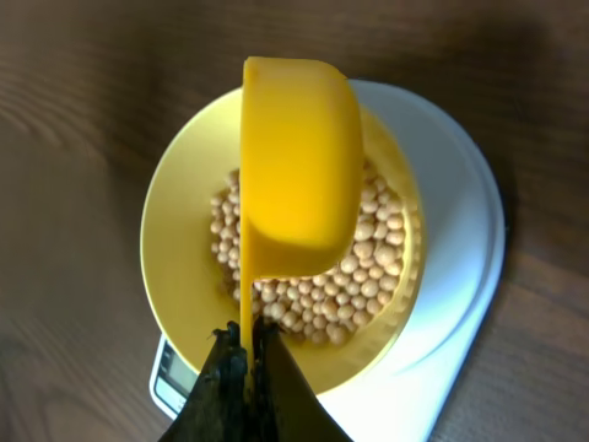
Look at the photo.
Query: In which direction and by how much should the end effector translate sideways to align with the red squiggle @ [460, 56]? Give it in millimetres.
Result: I can't tell, because I don't see any red squiggle.
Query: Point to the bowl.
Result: [179, 184]
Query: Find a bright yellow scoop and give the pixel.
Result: [301, 160]
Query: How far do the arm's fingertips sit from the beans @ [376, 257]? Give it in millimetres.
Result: 87 millimeters
